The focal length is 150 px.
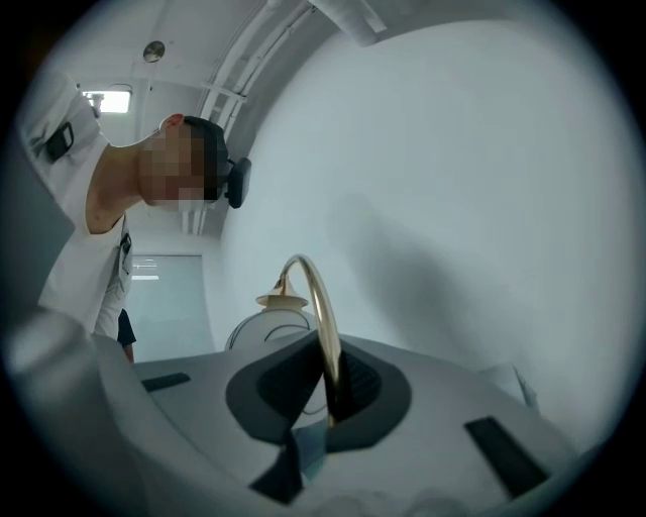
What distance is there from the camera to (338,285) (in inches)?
20.50

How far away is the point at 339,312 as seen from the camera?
517 millimetres

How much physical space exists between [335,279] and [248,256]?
0.86m

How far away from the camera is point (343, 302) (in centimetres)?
50.6

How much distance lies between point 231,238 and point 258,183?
0.82 metres

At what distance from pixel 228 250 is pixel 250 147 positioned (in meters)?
1.16

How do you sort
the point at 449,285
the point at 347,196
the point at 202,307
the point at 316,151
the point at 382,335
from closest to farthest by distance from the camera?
1. the point at 449,285
2. the point at 382,335
3. the point at 347,196
4. the point at 316,151
5. the point at 202,307

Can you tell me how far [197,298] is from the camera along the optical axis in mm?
1593

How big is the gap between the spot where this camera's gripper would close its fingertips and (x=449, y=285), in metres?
0.35

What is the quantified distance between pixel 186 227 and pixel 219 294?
3.650 feet

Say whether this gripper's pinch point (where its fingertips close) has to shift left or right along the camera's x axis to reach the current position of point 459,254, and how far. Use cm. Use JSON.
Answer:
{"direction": "right", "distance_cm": 31.4}

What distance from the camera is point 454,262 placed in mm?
288

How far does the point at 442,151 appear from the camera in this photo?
0.28m

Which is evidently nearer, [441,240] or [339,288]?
[441,240]

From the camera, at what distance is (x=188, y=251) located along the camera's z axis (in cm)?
175.2

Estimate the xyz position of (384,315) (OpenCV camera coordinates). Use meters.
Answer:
(0.171, 0.174, 0.408)

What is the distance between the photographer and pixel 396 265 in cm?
38.9

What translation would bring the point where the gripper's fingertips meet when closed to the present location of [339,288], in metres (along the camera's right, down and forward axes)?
(0.058, 0.060, 0.410)

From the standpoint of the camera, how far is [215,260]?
1.95m

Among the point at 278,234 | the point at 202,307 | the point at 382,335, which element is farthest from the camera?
the point at 202,307

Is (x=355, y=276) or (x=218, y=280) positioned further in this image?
(x=218, y=280)

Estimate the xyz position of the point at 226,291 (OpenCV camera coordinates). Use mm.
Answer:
(-1280, 464, 1756)

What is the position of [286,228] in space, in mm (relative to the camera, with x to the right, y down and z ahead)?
(-195, -136, 744)

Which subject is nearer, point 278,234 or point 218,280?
point 278,234

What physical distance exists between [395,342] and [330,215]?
468 millimetres

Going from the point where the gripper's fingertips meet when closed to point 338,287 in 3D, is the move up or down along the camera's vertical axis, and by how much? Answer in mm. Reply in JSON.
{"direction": "down", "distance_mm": 57}

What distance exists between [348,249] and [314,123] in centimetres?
65.2
